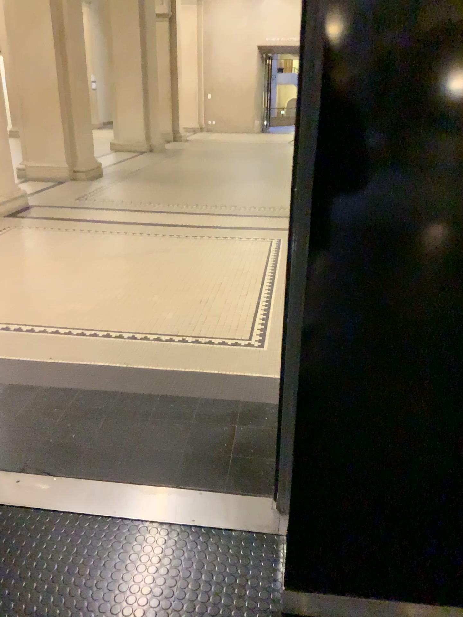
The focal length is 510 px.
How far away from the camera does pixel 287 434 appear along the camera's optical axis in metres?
1.59

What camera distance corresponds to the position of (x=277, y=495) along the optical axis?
5.97 feet

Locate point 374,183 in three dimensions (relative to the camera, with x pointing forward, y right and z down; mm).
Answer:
(1007, 280, -246)

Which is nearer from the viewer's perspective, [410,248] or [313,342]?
[410,248]

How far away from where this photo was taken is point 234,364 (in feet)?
9.22

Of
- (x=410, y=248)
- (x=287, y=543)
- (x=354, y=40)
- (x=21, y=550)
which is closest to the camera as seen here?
(x=354, y=40)

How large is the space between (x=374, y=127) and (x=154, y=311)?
266 cm

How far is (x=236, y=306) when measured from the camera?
11.7ft

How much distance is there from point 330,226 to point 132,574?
49.0 inches

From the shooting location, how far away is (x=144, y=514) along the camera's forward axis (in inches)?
71.5

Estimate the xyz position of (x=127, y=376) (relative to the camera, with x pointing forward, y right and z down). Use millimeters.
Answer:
(2672, -539, 353)

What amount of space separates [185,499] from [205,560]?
258 millimetres

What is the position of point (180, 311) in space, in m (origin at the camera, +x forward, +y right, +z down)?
(3.48, -0.34, 0.02)

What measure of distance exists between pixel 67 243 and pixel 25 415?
2901 mm

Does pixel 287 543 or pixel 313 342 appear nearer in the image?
pixel 313 342

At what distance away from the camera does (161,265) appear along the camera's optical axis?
4378mm

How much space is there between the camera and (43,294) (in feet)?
12.3

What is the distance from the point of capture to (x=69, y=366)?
9.01ft

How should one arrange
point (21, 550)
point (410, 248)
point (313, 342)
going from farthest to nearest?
1. point (21, 550)
2. point (313, 342)
3. point (410, 248)

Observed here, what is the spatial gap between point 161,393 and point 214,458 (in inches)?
22.5

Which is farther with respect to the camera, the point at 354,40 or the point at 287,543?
the point at 287,543

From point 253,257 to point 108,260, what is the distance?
1.27 m

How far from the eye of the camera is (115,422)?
2305mm
